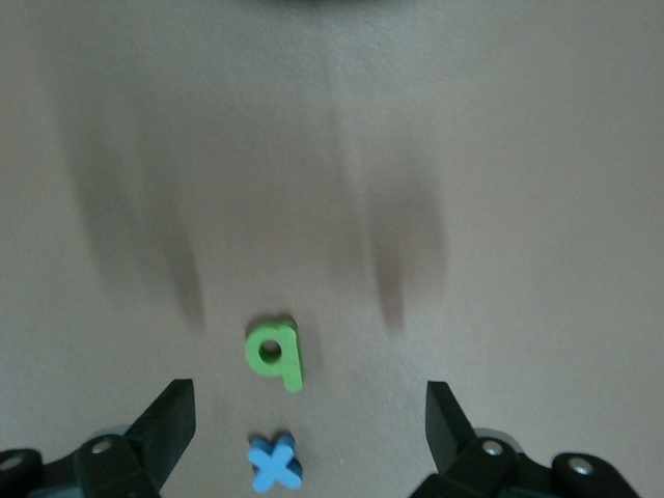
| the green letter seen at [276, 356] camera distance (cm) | 18.9 |
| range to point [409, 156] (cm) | 17.4 |
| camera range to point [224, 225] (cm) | 18.0 |
